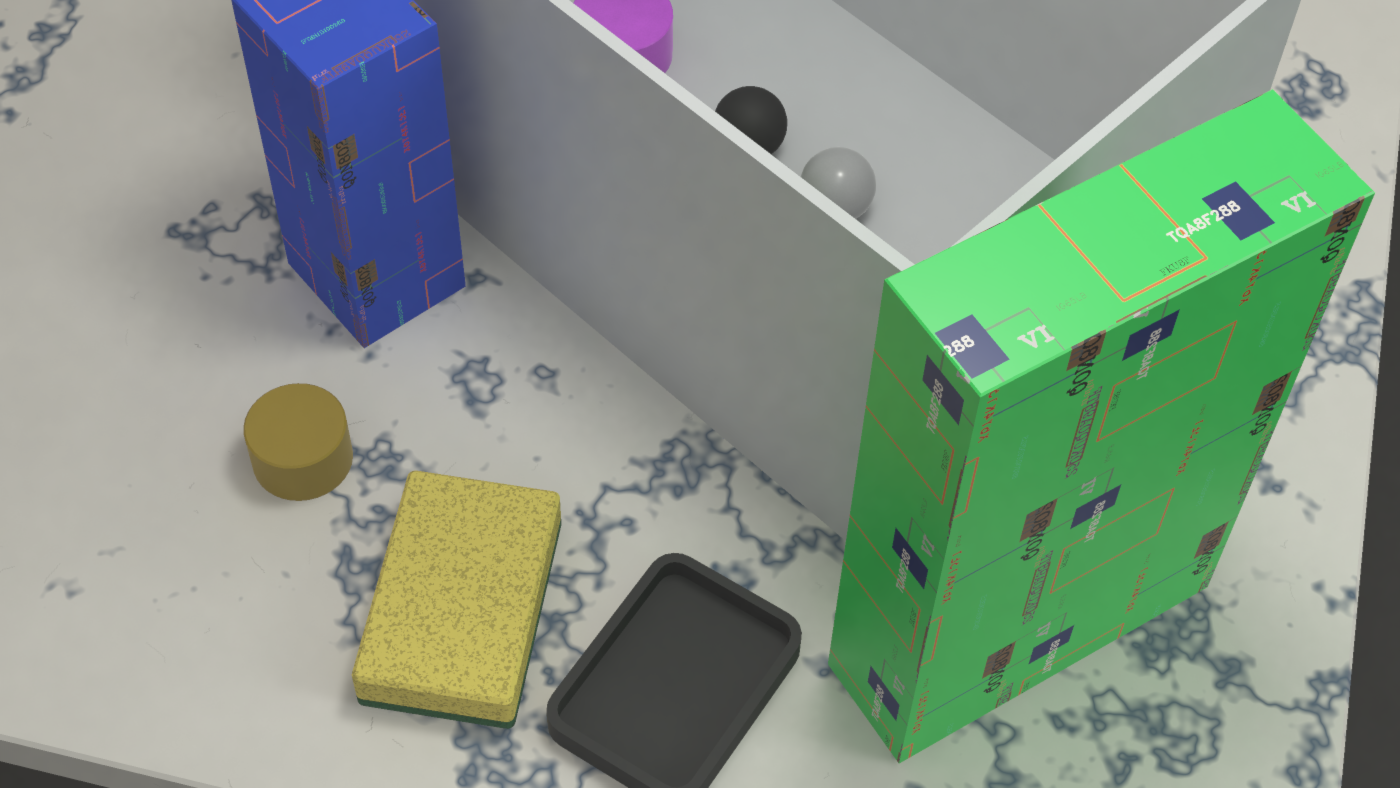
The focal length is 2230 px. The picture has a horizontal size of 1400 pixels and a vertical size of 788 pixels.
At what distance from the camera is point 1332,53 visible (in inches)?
49.35

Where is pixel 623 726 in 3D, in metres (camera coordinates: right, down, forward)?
(-0.035, 0.150, 1.008)

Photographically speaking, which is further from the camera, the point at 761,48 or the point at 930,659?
the point at 761,48

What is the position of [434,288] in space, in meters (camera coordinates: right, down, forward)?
(-0.135, -0.053, 1.130)

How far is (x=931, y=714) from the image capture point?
0.977 metres

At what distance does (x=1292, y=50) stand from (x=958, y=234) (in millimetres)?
241

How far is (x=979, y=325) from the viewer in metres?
0.776

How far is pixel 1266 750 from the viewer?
1.011 meters

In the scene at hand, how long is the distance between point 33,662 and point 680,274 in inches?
13.63

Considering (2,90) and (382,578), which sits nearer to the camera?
(382,578)

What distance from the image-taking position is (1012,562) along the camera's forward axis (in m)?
0.893

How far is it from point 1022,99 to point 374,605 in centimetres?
44.5

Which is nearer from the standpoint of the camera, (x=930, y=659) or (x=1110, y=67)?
(x=930, y=659)

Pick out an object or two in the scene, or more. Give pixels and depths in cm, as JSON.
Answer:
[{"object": "sponge", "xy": [458, 600], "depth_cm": 101.5}]

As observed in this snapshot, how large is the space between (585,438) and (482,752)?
0.174m

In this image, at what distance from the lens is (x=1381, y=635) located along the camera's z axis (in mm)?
1778

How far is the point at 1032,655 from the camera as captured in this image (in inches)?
39.05

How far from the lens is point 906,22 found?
4.020 ft
